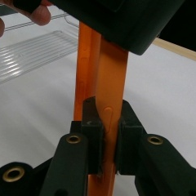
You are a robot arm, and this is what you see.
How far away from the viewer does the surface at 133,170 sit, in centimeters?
That's 8.0cm.
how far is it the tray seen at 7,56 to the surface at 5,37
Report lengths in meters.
0.082m
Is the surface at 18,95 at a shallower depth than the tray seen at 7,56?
yes
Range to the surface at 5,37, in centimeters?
Approximately 34.9cm.
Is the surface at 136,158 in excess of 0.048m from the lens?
yes
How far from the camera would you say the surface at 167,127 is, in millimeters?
I'd estimate 220mm.
